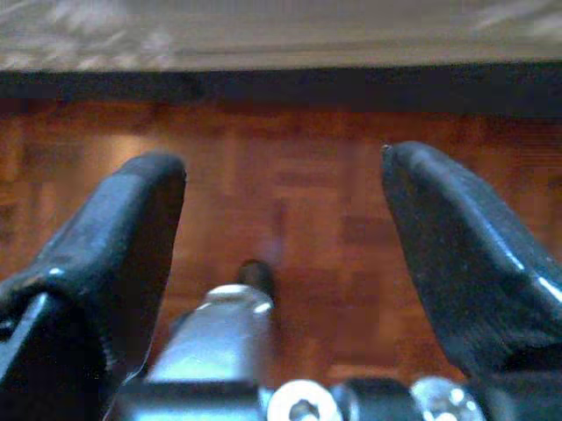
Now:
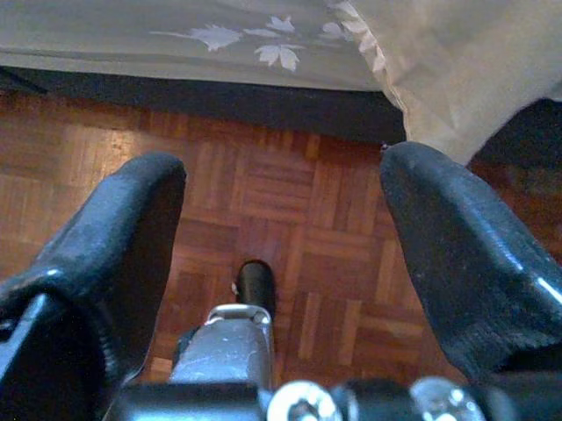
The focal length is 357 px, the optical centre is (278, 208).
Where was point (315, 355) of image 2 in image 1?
hidden
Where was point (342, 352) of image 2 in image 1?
hidden
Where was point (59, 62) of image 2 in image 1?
[295, 52]
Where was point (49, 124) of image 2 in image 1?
[203, 123]
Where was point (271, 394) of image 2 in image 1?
on the gripper
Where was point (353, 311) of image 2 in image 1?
hidden
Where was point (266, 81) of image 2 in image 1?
[526, 58]
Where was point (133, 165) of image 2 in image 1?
on the gripper
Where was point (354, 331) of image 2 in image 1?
hidden
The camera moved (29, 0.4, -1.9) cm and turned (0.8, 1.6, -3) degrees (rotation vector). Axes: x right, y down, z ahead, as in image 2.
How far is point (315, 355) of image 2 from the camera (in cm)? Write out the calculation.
In image 1: hidden, so can't triangulate
Depth by eye ≈ 68.7 cm
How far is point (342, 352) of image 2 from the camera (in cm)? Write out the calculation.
In image 1: hidden, so can't triangulate
Depth by eye ≈ 68.3 cm
